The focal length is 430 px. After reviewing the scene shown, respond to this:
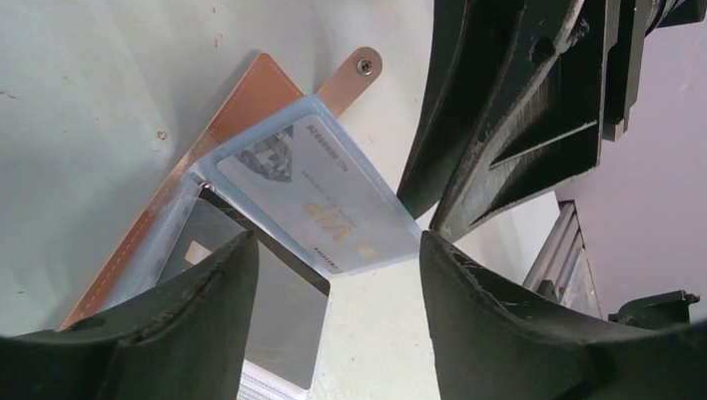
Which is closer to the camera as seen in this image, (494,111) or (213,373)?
(213,373)

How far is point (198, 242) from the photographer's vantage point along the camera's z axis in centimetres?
16.1

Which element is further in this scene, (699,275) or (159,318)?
(699,275)

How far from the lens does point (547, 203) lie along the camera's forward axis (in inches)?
22.60

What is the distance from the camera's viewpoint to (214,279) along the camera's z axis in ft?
0.326

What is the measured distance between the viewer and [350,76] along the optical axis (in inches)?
10.21

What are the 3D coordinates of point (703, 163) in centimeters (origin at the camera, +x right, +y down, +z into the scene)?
(45.4, -4.8, 56.2)

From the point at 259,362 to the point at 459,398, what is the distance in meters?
0.097

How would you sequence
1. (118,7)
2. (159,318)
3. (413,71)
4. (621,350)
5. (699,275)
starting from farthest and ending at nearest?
(699,275), (413,71), (118,7), (159,318), (621,350)

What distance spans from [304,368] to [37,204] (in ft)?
0.397

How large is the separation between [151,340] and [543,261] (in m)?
0.526

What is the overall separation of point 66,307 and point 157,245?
3.4 centimetres

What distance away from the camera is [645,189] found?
0.611 meters

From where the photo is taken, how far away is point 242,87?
0.207 meters

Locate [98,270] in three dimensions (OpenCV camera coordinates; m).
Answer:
(-0.090, 0.025, 0.149)

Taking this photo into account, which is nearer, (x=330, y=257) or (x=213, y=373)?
(x=213, y=373)

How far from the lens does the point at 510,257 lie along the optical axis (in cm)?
45.0

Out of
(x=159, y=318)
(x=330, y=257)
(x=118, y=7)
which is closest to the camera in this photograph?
(x=159, y=318)

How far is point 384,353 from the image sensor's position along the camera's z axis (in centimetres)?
26.7

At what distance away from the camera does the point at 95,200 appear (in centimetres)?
15.1

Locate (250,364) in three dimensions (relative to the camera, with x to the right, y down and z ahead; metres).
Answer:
(-0.041, 0.065, 0.169)

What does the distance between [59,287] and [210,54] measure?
0.385ft

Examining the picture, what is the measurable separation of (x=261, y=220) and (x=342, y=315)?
8.5 cm
